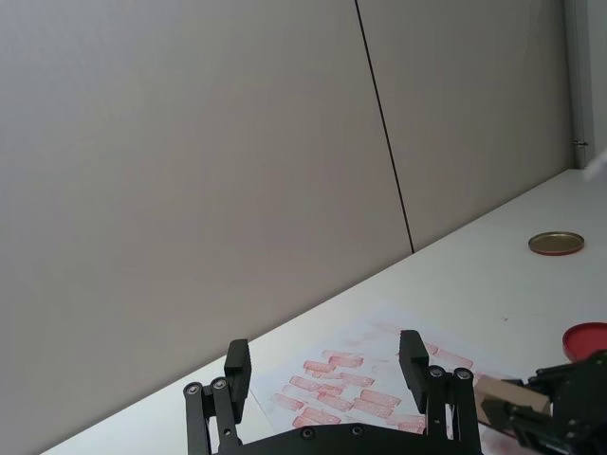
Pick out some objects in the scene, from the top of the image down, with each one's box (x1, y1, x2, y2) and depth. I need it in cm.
- gold metal lid: [528, 231, 584, 256]; 50.9 cm
- white paper sheet: [251, 306, 524, 455]; 37.0 cm
- red lid: [562, 322, 607, 362]; 33.2 cm

